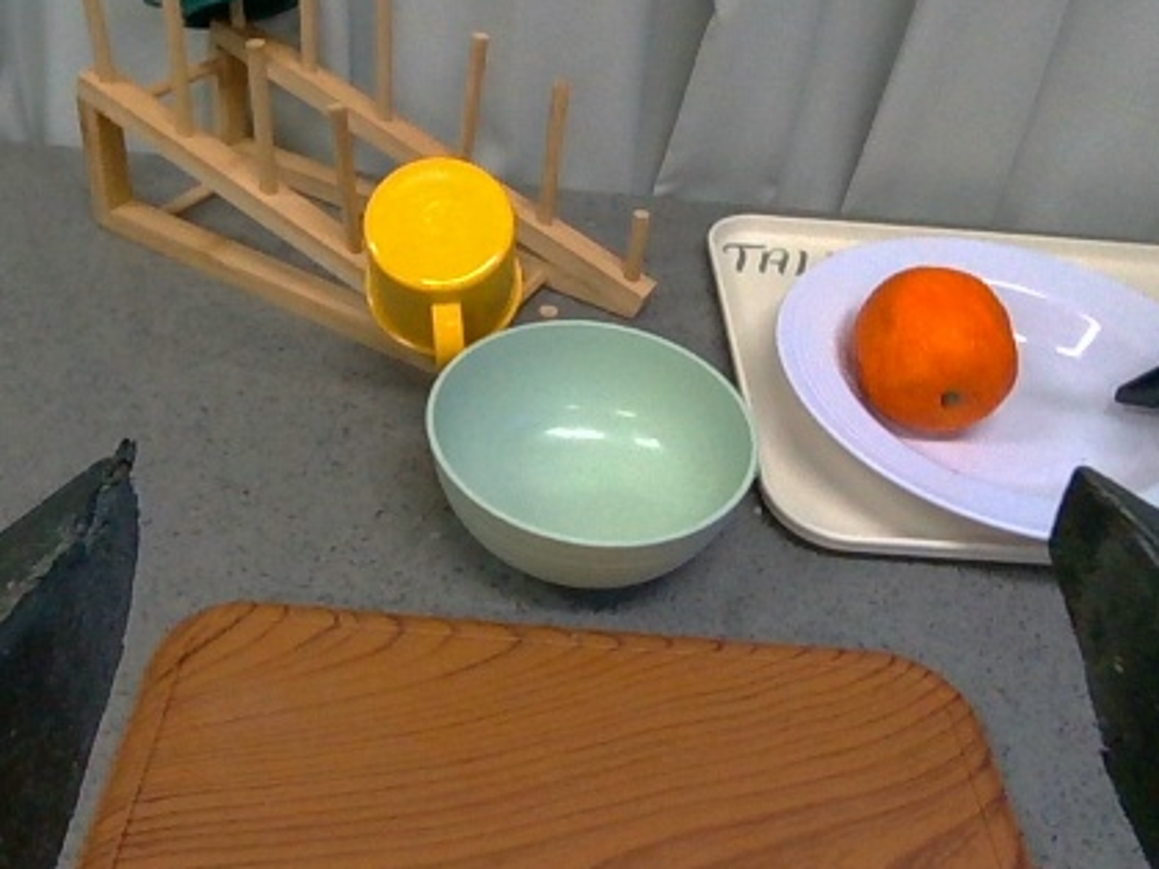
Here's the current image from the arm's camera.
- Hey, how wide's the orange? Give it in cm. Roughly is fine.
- I'd estimate 7 cm.
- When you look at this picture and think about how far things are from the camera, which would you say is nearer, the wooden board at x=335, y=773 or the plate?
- The wooden board is closer to the camera.
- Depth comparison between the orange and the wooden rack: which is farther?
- The wooden rack is the more distant one.
